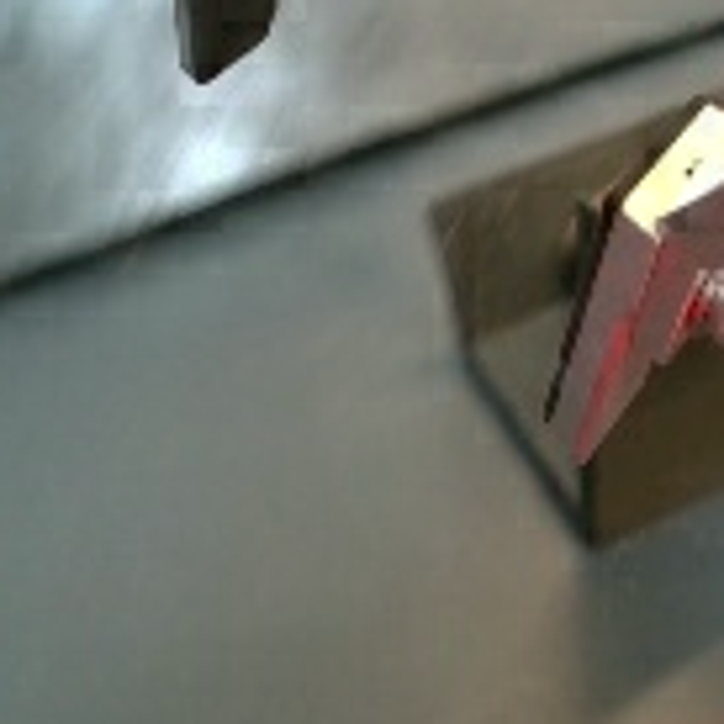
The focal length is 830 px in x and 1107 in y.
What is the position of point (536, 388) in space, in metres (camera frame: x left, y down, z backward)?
(-0.054, 0.006, -0.261)

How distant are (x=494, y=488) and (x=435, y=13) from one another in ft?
0.796

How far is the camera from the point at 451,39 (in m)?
0.422

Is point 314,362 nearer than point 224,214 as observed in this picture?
Yes

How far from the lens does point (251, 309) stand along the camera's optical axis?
1.099 feet

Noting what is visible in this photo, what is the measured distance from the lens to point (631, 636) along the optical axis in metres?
0.202

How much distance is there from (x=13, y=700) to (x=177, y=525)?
6.0 cm

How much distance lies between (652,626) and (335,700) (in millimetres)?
78

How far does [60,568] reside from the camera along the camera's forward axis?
249mm

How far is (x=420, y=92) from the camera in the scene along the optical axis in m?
0.414

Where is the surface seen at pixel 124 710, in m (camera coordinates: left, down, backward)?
(0.061, 0.067, -0.210)

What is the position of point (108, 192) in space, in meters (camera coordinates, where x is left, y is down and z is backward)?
(0.120, -0.060, -0.386)

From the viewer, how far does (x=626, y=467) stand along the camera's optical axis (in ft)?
0.705

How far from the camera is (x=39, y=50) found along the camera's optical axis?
396mm

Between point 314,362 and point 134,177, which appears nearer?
point 314,362

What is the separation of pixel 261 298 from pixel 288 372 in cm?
4.9

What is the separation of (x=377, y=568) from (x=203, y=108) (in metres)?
0.232

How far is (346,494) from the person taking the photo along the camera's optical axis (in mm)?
252

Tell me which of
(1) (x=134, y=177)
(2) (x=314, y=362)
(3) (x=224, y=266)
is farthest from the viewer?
(1) (x=134, y=177)

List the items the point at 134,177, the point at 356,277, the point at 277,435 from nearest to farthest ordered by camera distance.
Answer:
the point at 277,435 < the point at 356,277 < the point at 134,177

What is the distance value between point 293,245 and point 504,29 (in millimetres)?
150

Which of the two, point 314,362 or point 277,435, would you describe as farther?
point 314,362

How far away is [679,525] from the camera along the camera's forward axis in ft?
0.733
